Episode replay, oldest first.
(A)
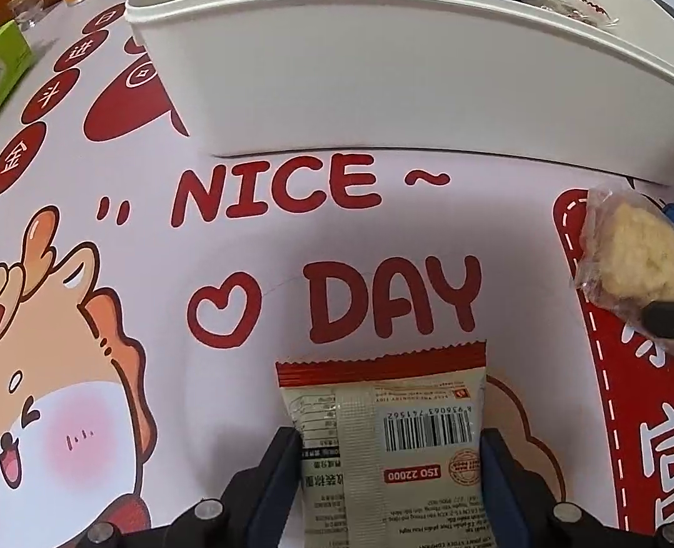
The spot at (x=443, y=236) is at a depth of 15.6 centimeters.
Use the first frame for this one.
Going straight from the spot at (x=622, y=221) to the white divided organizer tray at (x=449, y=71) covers 9.8 centimeters.
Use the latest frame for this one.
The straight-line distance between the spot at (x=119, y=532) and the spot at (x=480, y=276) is 14.9 centimeters.
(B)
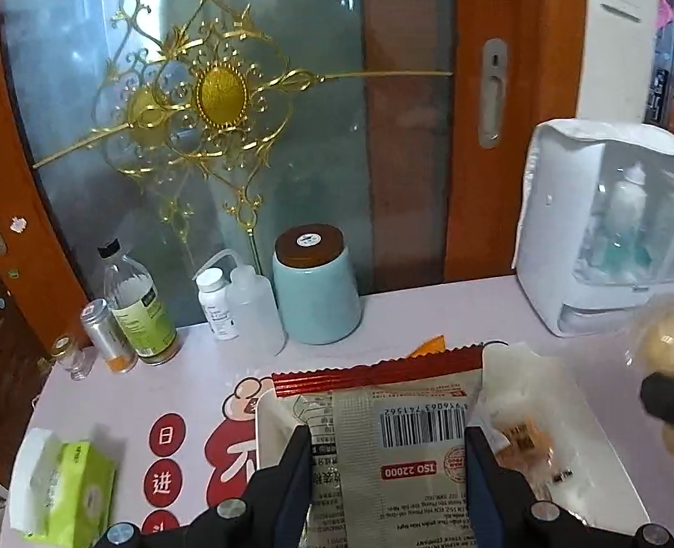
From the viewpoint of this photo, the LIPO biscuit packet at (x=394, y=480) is 9.6 centimeters away.
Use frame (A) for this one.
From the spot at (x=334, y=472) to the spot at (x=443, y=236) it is 10.3 centimeters.
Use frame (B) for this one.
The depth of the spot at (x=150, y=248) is 55.3 centimeters.
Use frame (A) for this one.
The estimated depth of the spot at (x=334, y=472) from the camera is 9.8 centimeters.
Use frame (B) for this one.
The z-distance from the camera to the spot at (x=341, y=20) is 40.6 centimeters.
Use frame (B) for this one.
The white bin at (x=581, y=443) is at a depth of 29.5 centimeters.
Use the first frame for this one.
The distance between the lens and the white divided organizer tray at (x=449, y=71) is 12.7 centimeters.
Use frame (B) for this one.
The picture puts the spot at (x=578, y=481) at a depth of 27.9 centimeters.
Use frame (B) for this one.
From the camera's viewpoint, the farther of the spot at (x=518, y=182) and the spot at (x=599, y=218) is the spot at (x=518, y=182).
